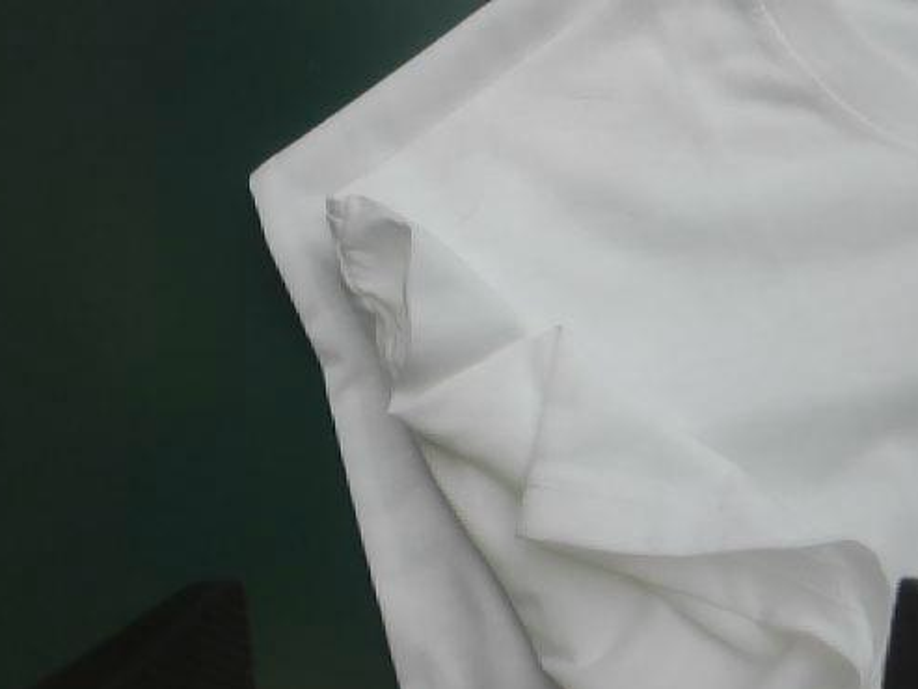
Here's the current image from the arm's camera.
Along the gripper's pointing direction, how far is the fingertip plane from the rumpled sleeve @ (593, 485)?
5 in.
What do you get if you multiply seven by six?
Forty-two
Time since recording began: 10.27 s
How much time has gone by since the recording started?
10.27 seconds
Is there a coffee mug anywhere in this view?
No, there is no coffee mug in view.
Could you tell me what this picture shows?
A white, partly folded and creased garment, apparently a shirt, lies on a dark green surface, with dark gripper parts visible at the lower edges.
